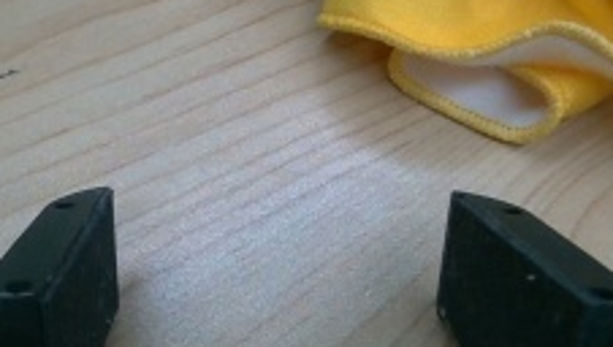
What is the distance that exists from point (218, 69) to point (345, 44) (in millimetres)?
31

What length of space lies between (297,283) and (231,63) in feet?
0.180

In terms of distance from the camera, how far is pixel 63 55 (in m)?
0.132

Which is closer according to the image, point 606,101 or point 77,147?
point 77,147

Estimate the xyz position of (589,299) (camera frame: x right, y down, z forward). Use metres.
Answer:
(0.030, 0.014, 0.067)

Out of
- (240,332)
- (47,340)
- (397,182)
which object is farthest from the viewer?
(397,182)

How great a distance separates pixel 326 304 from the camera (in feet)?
0.356

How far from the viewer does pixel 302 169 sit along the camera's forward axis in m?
0.123

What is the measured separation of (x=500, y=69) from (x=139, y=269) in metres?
0.084

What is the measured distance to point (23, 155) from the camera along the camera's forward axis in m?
0.116

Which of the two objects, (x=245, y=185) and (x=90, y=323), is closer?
(x=90, y=323)

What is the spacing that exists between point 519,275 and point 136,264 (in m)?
0.065

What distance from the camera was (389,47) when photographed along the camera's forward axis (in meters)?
0.144

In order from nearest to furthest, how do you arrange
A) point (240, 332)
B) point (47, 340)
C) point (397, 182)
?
point (47, 340)
point (240, 332)
point (397, 182)

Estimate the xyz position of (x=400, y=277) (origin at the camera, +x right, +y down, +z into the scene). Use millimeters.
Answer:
(17, 20, 113)

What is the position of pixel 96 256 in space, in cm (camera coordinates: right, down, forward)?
(-3.0, 1.2, 8.0)

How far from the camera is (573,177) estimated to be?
130 millimetres

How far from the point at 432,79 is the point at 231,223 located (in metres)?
0.054

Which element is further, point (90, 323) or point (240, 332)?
point (240, 332)

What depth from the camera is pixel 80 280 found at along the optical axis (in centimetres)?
7.2

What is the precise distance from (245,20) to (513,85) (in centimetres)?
6.2

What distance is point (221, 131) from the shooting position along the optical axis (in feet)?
0.411

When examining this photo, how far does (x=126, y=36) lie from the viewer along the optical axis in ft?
0.449
